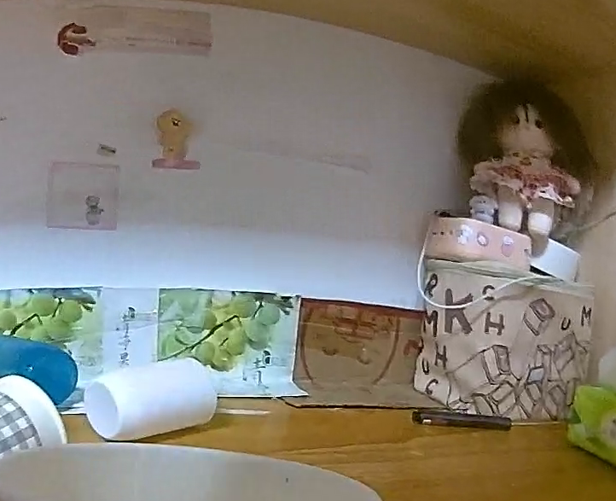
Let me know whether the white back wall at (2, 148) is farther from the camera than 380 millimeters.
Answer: yes
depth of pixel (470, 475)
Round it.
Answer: 37 centimeters
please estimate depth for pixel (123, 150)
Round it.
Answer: 53 centimeters
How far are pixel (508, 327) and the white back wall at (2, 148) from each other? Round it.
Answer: 55 centimeters
